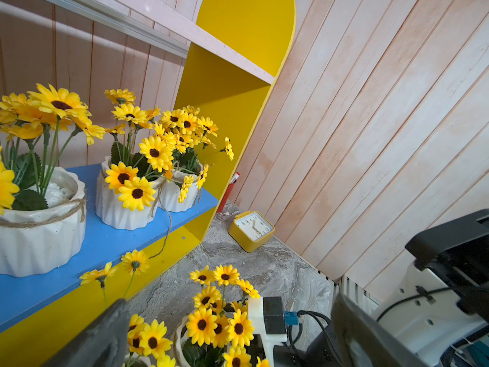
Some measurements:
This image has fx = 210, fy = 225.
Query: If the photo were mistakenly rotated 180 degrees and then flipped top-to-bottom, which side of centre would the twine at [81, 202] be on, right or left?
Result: right
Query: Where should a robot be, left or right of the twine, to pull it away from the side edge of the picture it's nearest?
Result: right
